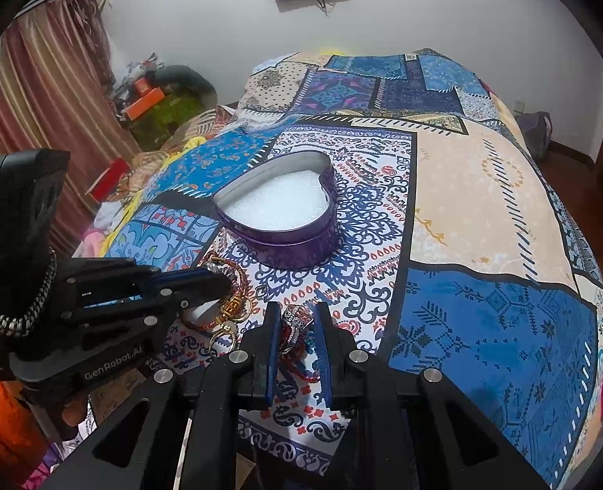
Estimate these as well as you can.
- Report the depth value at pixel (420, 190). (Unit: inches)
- 7.6 inches
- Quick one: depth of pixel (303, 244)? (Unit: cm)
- 14.8 centimetres
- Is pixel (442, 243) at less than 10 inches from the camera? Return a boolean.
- true
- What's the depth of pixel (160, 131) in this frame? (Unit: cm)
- 134.4 centimetres
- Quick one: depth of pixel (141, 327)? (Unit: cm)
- 8.8 centimetres
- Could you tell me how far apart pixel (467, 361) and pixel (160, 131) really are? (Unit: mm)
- 1842 millimetres
